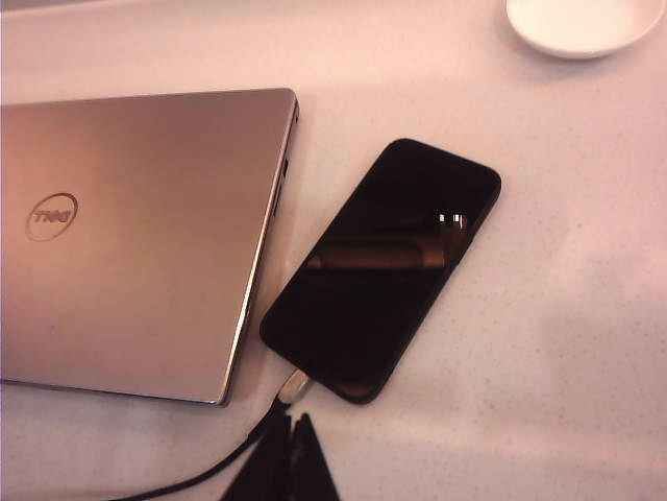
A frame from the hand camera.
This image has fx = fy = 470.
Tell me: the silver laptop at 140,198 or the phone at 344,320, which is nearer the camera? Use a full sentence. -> Of the silver laptop at 140,198 and the phone at 344,320, nearest the camera position is the phone.
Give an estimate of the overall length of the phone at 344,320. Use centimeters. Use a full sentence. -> The longest measurement of the phone at 344,320 is around 16.5 centimeters.
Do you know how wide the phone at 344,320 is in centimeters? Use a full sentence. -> From the image, the width of the phone at 344,320 is estimated at 8.1 centimeters.
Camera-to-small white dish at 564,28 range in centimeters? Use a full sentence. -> From the lens, the small white dish at 564,28 is about 34.7 centimeters away.
